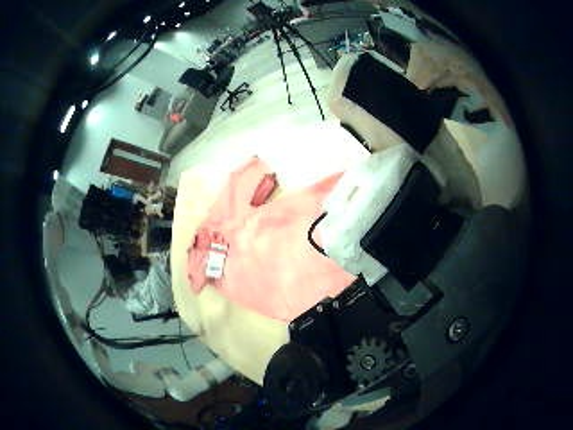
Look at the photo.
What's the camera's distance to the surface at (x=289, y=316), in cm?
20.1

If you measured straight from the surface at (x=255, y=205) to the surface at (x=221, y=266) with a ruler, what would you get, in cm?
17.6

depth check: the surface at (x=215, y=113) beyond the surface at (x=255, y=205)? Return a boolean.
True

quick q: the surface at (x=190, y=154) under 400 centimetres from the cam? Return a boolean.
True

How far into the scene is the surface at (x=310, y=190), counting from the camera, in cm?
22.5

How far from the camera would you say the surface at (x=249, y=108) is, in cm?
167.7

